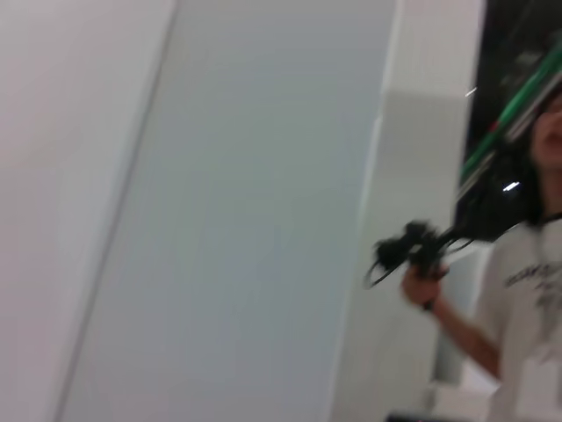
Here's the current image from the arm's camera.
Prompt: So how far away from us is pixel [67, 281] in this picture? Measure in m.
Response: 0.76 m

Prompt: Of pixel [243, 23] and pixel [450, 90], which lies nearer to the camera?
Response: pixel [243, 23]

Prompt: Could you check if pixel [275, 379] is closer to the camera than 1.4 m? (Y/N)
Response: Y

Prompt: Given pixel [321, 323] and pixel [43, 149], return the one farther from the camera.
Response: pixel [321, 323]

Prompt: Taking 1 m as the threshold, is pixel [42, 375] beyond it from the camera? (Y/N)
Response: N

